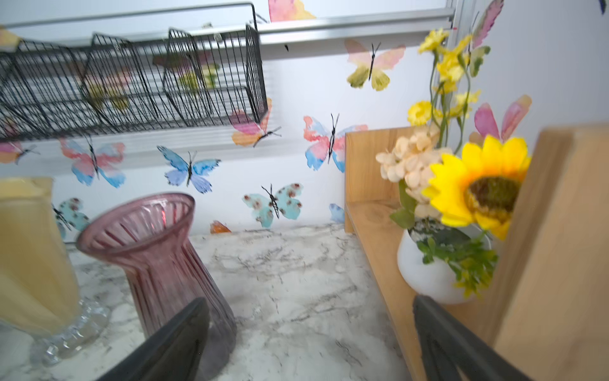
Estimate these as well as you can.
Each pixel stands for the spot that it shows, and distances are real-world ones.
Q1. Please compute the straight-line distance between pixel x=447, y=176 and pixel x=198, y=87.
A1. 47.5 cm

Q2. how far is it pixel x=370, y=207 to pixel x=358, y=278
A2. 13.9 cm

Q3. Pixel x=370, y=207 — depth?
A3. 45.3 cm

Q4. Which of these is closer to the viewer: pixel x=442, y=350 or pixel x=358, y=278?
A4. pixel x=442, y=350

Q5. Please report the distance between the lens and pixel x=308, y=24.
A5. 38.0 cm

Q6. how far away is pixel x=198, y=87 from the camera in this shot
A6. 44.1 cm

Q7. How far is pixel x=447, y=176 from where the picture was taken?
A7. 14.7 cm

